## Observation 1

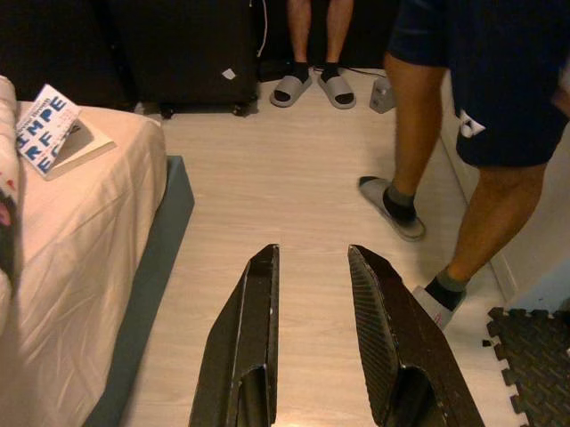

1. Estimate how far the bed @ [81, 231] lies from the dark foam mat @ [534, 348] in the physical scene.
0.973 metres
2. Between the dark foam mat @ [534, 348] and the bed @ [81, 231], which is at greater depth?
the dark foam mat
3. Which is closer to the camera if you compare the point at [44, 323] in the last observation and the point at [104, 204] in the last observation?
the point at [44, 323] in the last observation
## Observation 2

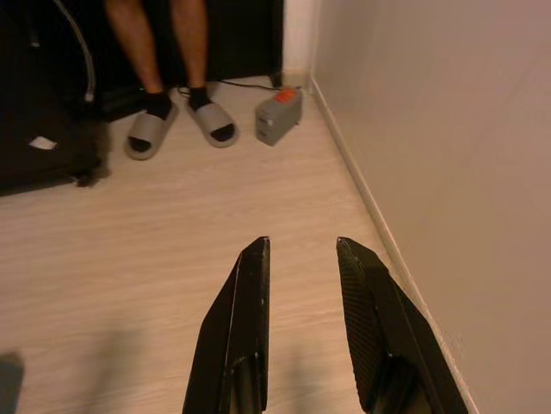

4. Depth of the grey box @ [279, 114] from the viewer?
1.089 metres
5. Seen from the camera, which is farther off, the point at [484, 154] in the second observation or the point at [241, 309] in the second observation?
the point at [484, 154] in the second observation
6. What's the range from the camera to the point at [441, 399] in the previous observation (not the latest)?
0.062 metres
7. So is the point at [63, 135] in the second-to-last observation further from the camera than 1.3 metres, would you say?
no
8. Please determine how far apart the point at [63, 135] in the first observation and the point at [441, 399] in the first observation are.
0.796 metres
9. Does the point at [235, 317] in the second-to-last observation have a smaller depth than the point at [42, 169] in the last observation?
yes
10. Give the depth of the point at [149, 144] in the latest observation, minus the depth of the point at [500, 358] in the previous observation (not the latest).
0.275 metres
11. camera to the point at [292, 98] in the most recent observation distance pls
1.120 metres
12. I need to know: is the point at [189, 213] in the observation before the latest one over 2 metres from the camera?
no
